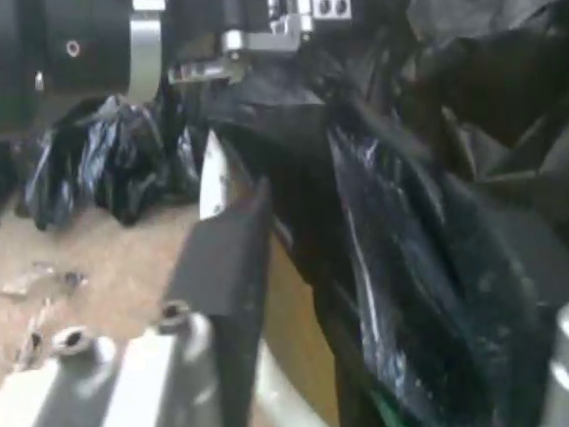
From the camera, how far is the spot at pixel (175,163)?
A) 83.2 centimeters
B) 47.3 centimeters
A
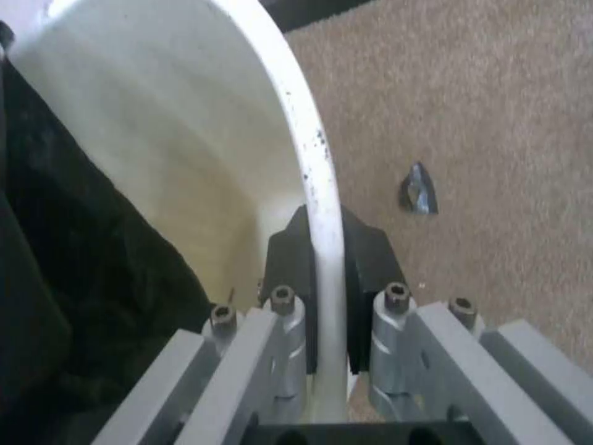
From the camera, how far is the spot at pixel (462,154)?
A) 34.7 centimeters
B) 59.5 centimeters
A
